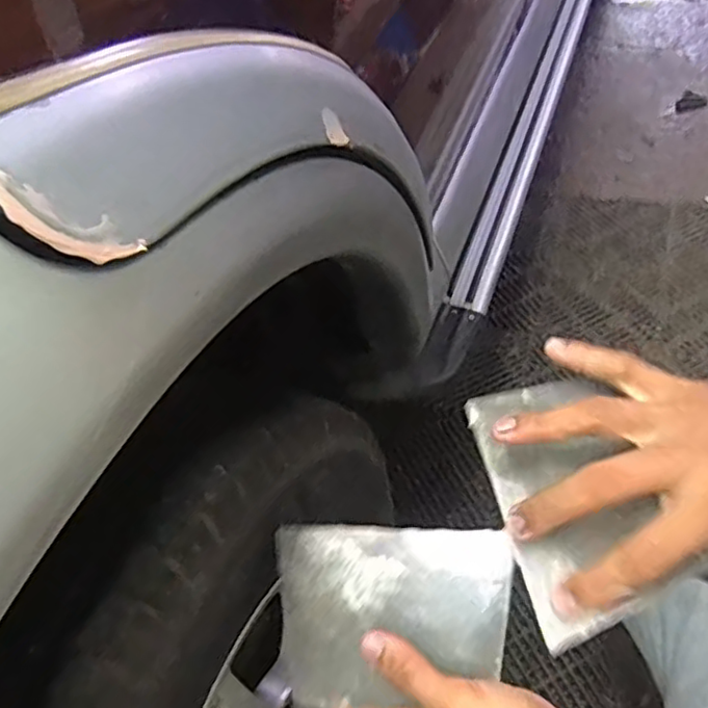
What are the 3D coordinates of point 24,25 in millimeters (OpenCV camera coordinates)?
(-738, -736, 1466)

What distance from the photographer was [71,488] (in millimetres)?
243

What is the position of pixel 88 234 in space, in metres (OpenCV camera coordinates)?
(-0.082, -0.037, 0.204)

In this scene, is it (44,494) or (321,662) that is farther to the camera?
(321,662)

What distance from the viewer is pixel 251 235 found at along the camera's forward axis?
11.50 inches

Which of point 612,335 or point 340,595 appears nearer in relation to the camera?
point 340,595

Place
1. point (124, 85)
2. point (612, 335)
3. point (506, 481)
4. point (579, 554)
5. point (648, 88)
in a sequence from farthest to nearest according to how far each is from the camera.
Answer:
point (648, 88)
point (612, 335)
point (506, 481)
point (579, 554)
point (124, 85)

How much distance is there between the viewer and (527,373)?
1.145 m

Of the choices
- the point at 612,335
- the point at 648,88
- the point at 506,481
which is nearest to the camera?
the point at 506,481

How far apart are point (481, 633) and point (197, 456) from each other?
0.208 metres

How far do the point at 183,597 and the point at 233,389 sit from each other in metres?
0.160

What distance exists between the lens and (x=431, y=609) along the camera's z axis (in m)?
0.402

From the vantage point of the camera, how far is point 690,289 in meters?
1.208

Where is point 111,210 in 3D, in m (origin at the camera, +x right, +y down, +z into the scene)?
(-0.079, -0.047, 0.214)

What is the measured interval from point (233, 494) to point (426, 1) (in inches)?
81.09

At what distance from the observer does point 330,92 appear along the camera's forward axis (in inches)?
14.12

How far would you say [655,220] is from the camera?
1.344 meters

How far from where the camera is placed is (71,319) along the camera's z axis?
25.0 cm

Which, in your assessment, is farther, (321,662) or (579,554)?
(321,662)

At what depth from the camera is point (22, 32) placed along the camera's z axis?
1.483 m

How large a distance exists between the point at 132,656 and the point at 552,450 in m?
0.255

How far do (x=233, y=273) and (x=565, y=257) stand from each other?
113.0cm

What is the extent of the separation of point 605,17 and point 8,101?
2.078m
